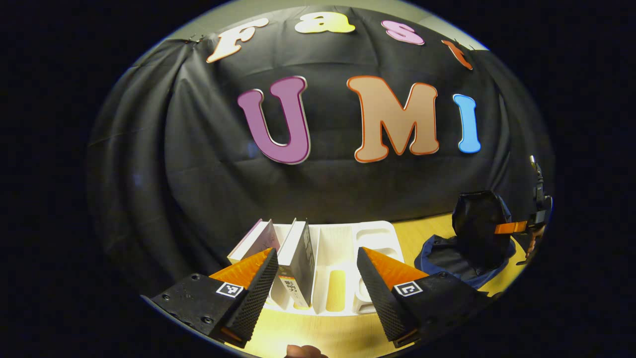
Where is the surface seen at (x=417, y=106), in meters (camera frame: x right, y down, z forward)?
(0.337, -0.290, 0.405)

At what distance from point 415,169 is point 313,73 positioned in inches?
20.82

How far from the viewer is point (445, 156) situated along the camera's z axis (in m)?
0.484

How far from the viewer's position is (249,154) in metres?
0.542

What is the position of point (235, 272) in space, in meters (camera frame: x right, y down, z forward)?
(-0.060, 0.075, 0.087)

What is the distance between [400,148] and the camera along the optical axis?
1.559 ft

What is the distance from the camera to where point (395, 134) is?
45.0 centimetres

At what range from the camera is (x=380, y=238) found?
1.100 ft

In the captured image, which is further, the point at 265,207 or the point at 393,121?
the point at 265,207

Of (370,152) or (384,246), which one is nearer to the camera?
(384,246)

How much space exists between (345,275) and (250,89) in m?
0.767

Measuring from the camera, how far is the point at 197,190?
51.5cm

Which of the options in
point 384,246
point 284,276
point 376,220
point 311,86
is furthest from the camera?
point 376,220

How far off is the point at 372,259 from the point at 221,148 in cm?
63.7

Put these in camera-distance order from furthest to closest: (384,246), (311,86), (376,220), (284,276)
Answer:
(376,220), (311,86), (384,246), (284,276)

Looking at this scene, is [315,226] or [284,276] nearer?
[284,276]

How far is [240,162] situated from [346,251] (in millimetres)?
508

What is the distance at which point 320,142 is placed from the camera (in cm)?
49.6

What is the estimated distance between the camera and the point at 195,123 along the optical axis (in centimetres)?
48.1

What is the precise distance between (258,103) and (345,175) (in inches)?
16.57

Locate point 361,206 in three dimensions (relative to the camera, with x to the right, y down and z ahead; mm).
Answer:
(171, 111, 596)

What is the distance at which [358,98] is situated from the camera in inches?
16.45

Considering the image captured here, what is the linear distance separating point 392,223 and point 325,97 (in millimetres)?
620
